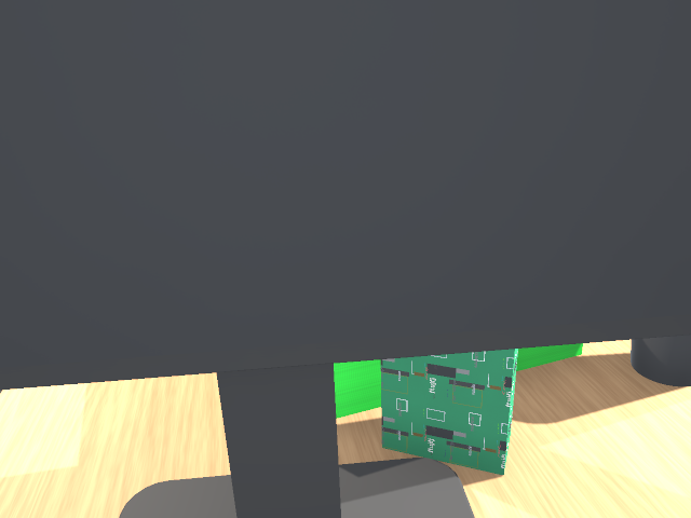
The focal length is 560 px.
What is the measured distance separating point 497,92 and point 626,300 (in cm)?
11.6

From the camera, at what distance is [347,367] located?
0.44 metres

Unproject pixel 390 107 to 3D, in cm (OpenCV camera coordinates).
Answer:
(1.7, -5.8, 21.7)

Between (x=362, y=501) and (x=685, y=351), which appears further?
(x=685, y=351)

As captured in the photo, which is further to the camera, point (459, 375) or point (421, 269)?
point (459, 375)

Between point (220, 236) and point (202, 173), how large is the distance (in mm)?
27

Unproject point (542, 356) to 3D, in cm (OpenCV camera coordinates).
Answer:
(17.7, 8.8, 50.8)

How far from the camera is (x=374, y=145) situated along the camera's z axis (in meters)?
0.22

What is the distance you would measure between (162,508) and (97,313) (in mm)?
182

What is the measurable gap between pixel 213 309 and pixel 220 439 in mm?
227

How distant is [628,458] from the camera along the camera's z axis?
0.40 m

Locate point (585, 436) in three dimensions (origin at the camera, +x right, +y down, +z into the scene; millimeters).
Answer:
(179, 132, 421)

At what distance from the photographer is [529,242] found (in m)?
0.24

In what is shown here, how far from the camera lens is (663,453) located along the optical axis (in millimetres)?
401

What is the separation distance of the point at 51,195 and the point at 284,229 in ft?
0.30

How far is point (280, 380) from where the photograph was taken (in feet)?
0.88

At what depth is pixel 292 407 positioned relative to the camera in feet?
0.90

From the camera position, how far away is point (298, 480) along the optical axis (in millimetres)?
292

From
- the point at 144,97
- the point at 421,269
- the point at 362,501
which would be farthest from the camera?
the point at 362,501

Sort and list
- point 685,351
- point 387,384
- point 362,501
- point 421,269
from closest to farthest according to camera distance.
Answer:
1. point 421,269
2. point 362,501
3. point 387,384
4. point 685,351

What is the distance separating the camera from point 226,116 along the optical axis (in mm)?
212

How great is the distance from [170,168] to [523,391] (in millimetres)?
368
